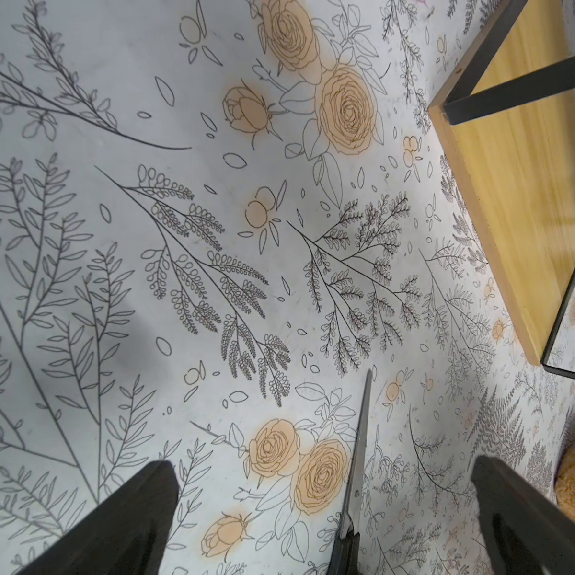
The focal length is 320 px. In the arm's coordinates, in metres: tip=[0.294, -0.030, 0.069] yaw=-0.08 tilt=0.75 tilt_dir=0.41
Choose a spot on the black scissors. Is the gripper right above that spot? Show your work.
Black scissors: pixel (342, 556)
Spot straight below the gripper: (232, 399)
Offset right in the picture ≈ 0.063 m
Offset up in the picture ≈ -0.111 m
Picture right, in the arm's axes = (cos(yaw), sin(yaw)) = (cos(-0.08), sin(-0.08)) = (0.997, -0.080)
Picture up, in the arm's axes = (-sin(yaw), cos(yaw)) = (0.080, 0.997)
Move = offset right * picture right + offset up * picture up = 0.063 * (0.997, -0.080) + (-0.111) * (0.080, 0.997) = (0.054, -0.116) m
Target = tip + move = (0.294, -0.030) + (0.054, -0.116) = (0.348, -0.146) m
Length of the move = sqrt(0.054^2 + (-0.116)^2) = 0.128 m
Lined up (within 0.02 m)? 0.128 >= 0.02, so no
